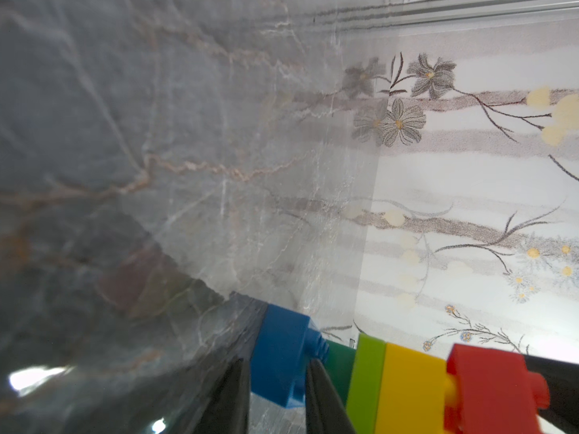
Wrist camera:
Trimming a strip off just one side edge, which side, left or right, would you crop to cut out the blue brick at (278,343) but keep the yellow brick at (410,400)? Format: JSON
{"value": "left"}
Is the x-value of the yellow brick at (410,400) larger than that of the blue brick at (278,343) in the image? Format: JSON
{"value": "yes"}
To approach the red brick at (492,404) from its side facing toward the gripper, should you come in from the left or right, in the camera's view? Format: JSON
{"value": "left"}
